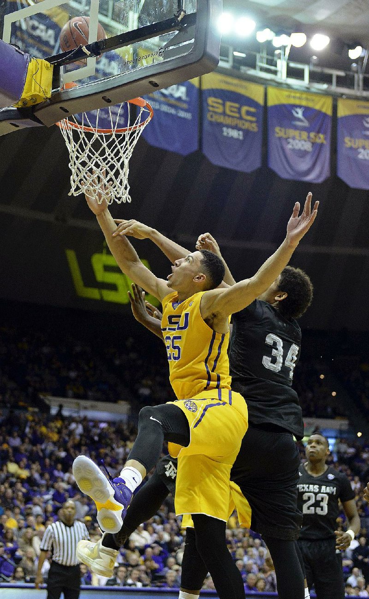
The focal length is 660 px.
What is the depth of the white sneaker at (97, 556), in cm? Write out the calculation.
Edges: (78, 543), (114, 568)
Physical size parallel to the image plane ≈ 25.0 cm
Size in pixels = sqrt((114 - 78)^2 + (568 - 543)^2) = 44 px
Depth = focal length * physical size / size in pixels = 660 * 25.0 / 44 = 375.0 cm
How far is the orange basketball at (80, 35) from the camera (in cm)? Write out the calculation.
Edges: (59, 44), (104, 29)
Physical size parallel to the image plane ≈ 30.0 cm
Size in pixels = sqrt((104 - 59)^2 + (44 - 29)^2) = 47 px
Depth = focal length * physical size / size in pixels = 660 * 30.0 / 47 = 421.3 cm
